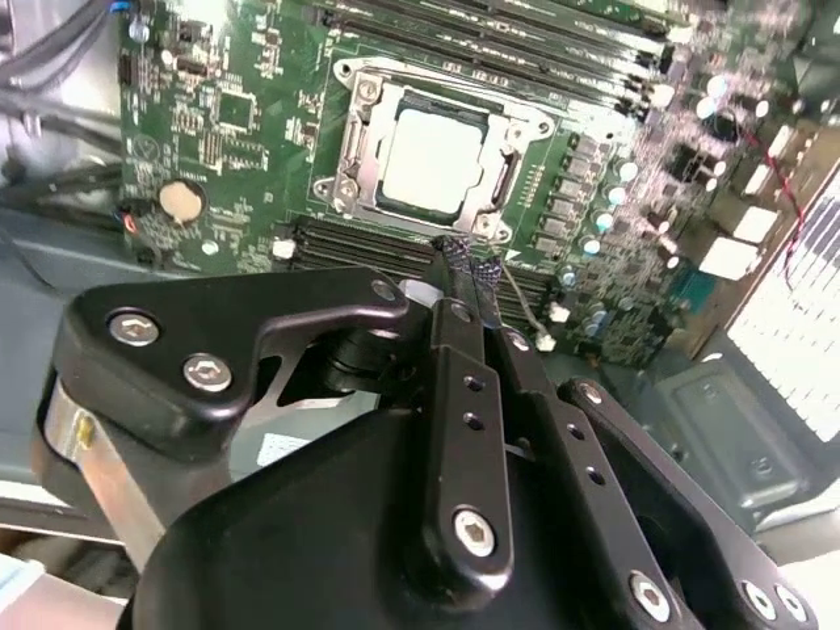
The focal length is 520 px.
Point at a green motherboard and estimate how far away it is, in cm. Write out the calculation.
Position in the image: (302, 134)
Edge pixels: (125, 183), (725, 183)
Apparent size = 725 − 125 = 600 px
Physical size ≈ 29.5 cm
Depth = focal length × physical size / apparent size = 520 × 29.5 / 600 = 25.6 cm
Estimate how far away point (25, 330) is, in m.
0.214
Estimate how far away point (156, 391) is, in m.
0.065
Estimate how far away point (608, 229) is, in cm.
26.8
